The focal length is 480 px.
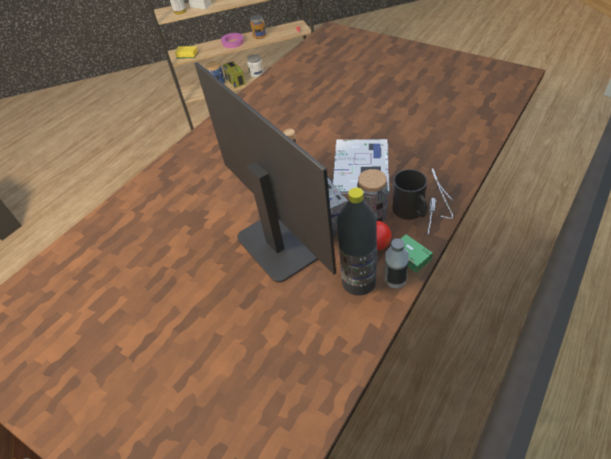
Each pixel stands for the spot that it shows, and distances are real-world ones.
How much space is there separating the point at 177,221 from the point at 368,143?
2.122 ft

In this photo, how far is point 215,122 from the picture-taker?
1.240 meters

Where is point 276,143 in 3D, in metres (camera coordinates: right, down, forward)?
(-0.057, -0.172, 0.966)

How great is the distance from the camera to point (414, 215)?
1.319 m

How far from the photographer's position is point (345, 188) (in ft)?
4.681

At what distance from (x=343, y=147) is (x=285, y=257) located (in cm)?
47.2

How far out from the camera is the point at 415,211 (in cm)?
131.0

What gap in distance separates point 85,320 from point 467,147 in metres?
1.204

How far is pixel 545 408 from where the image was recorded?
1742 mm

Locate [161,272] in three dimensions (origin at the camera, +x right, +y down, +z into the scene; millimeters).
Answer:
(-381, 114, 1299)

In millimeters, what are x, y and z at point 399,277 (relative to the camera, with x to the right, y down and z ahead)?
(228, 115, 1152)

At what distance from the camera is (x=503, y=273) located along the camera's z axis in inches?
84.97

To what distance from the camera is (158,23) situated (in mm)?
2266

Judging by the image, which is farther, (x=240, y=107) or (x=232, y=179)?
(x=232, y=179)

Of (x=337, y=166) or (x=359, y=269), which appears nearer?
(x=359, y=269)

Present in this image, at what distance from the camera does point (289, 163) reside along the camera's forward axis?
3.160ft

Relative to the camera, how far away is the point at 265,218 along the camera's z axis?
121.0cm

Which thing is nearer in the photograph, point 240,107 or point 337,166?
point 240,107

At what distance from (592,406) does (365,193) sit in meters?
1.281

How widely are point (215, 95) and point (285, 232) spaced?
0.408 meters

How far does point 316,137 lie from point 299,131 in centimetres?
7.0
